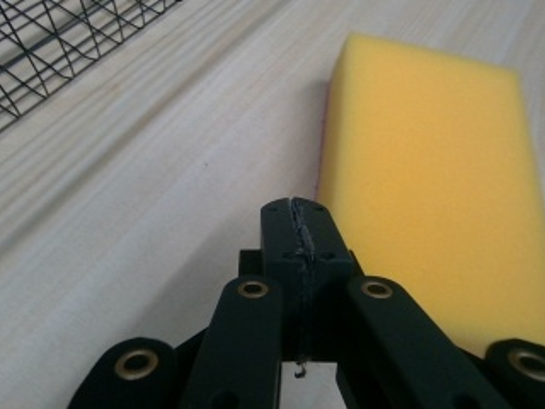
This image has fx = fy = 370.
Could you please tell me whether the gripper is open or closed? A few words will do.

It is closed.

What's the z-distance of the spot at 186,176 from the camera?

~14.1 centimetres.

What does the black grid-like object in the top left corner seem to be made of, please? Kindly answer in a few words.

Metal wire

The spot at 87,251 and the spot at 373,24: which of them is farther from the lens?

The spot at 373,24.

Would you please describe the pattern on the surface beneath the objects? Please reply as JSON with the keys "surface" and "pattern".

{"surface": "pale tabletop", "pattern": "streaky wood grain"}

Checking: how far is the sponge at 435,171 from my camera right now?

~12.7 centimetres.

